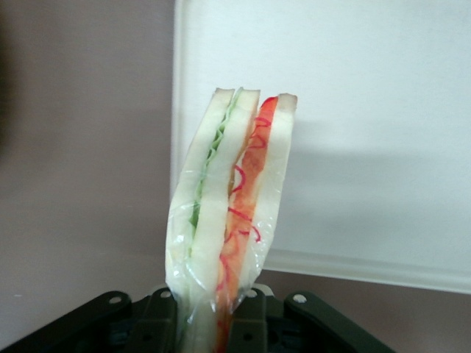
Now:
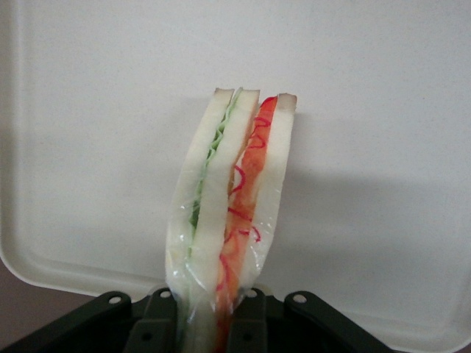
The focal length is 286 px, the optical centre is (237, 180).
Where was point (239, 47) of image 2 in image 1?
[367, 66]
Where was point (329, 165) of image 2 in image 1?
[437, 154]
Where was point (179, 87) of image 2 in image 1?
[317, 101]
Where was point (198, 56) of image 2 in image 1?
[333, 75]
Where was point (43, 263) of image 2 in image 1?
hidden
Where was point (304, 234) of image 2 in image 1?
[413, 209]
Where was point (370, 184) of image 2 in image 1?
out of view
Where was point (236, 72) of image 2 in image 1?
[363, 86]
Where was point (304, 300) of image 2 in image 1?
on the gripper
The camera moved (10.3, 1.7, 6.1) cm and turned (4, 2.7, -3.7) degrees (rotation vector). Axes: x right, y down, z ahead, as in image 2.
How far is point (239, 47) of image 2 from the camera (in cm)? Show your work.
In image 1: (367, 66)
Lens distortion: small
Corrected for the turn = (367, 66) rotated by (-4, -2.7, 3.7) degrees = (354, 98)
Shift in x = 354 - 239 = 115 px
Pixels from centre = 354 - 237 = 117 px
Depth = (focal length * move right - pixels from centre * move ahead) / shift = (286 * 10.3 - 117 * 6.1) / 115 = (2945.8 - 713.7) / 115 = 2232.1 / 115 = 19.4 cm
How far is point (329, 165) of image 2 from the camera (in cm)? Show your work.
In image 1: (437, 154)
Lens distortion: small
Corrected for the turn = (437, 154) rotated by (-4, -2.7, 3.7) degrees = (418, 187)
Shift in x = 418 - 329 = 89 px
Pixels from centre = 418 - 237 = 181 px
Depth = (focal length * move right - pixels from centre * move ahead) / shift = (286 * 10.3 - 181 * 6.1) / 89 = (2945.8 - 1104.1) / 89 = 1841.7 / 89 = 20.7 cm
